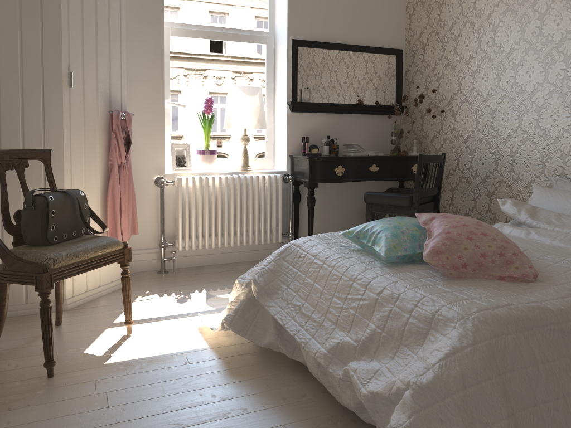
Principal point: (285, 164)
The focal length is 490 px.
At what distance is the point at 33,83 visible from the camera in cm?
260

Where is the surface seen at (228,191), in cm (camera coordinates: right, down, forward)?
(-42, 20, 365)

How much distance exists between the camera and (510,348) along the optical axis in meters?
1.19

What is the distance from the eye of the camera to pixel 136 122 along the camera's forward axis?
3442 mm

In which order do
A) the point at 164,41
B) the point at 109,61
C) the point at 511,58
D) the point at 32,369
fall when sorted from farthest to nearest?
the point at 164,41, the point at 511,58, the point at 109,61, the point at 32,369

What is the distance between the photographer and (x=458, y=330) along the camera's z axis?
1.22 m

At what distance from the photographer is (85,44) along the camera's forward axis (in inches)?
110

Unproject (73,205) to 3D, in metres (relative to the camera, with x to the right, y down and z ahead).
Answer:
(-0.96, 0.19, 2.24)

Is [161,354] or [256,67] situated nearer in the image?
[161,354]

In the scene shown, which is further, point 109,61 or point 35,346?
point 109,61

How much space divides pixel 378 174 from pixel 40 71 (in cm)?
242

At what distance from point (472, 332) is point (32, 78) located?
2.43m

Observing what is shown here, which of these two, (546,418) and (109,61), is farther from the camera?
(109,61)

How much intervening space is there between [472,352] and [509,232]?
145 cm

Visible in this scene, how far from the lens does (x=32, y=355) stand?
214cm

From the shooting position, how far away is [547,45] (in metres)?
3.02

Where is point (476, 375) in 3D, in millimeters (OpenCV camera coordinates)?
(433, 480, 1116)

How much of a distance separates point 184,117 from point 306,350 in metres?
2.50

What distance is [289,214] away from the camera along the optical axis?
383 centimetres

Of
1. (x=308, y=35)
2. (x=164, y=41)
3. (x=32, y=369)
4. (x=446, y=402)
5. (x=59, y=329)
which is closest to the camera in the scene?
(x=446, y=402)

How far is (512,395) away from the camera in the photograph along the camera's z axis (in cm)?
114

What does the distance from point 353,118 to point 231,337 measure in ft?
7.60

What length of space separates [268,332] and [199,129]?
217cm
